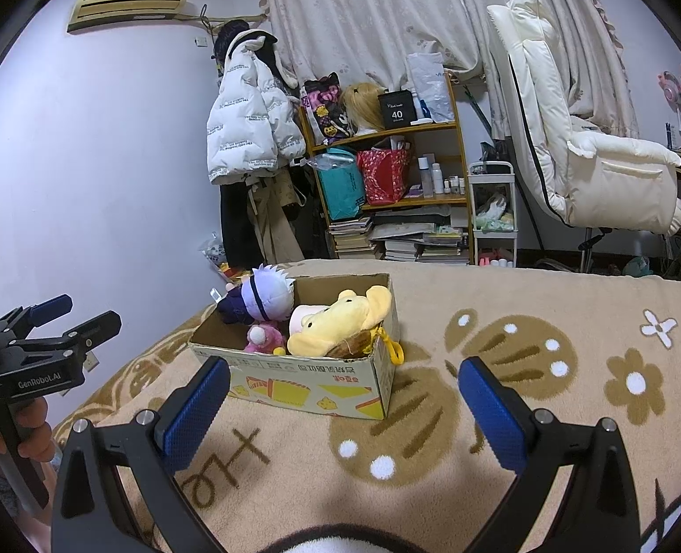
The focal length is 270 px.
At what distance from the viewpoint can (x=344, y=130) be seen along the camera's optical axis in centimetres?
113.3

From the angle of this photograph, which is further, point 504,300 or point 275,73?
point 275,73

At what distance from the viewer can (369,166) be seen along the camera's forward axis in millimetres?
1127

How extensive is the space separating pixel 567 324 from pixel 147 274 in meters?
1.511

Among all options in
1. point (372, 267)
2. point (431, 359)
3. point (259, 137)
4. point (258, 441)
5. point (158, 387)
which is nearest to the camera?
point (258, 441)

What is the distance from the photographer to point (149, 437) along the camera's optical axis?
0.053 m

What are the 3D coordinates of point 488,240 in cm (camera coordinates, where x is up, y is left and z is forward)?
(17.0, -68.8, 113.6)

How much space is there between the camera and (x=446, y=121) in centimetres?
89.9

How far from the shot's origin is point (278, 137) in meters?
1.040

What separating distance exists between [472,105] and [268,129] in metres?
0.948

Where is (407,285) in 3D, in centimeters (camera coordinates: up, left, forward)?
(-1.8, -13.2, 53.1)

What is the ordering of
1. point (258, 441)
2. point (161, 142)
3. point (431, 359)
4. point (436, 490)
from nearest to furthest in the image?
point (436, 490), point (258, 441), point (431, 359), point (161, 142)

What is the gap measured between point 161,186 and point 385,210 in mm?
1126

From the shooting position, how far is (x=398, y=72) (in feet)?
3.141

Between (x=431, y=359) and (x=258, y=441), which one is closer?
(x=258, y=441)

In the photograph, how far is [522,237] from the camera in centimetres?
117.7

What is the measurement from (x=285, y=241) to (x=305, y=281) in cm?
101.3

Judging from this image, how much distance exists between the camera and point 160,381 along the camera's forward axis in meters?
0.401

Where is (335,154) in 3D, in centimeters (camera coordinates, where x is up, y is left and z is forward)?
(54.9, 2.5, 114.1)

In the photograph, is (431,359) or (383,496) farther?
(431,359)

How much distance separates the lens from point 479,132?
1.057 m

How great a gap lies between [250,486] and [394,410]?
18.8cm

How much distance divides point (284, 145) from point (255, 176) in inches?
7.73
